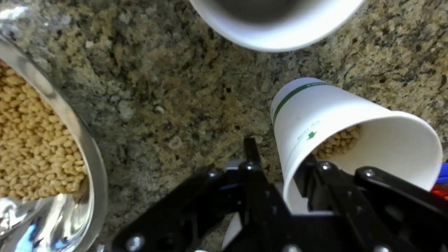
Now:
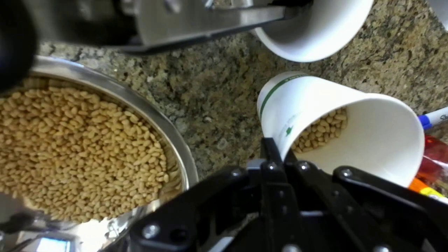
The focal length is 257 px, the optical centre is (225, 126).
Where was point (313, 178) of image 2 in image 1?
on the gripper
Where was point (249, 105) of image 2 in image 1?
[214, 103]
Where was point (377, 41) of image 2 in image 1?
[400, 54]
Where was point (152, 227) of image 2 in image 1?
on the gripper
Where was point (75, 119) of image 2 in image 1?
out of view
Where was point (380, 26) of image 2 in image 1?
[409, 33]
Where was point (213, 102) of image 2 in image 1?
[168, 89]
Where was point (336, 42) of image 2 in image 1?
[312, 31]
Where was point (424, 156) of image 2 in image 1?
hidden
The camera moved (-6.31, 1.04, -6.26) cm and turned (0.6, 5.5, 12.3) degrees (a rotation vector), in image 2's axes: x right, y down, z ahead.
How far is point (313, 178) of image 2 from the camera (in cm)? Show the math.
Match in image 1: it moves with the camera, so can't triangulate
Estimated depth: about 11.6 cm
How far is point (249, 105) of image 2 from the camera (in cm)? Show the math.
Match in image 1: (214, 103)
Lens distortion: small
With the camera's turn undone = (214, 103) rotated by (-0.6, -5.5, -12.3) degrees = (185, 111)
Parallax in x = 185 - 249 = -64 px
Pixels from centre = 185 - 225 = -40 px
Depth = (focal length * move right - pixels from centre * move ahead) / parallax = (257 * (-6.31) - (-40) * (-6.26)) / (-64) = (-1621.67 - 250.4) / (-64) = -1872.07 / (-64) = 29.3 cm
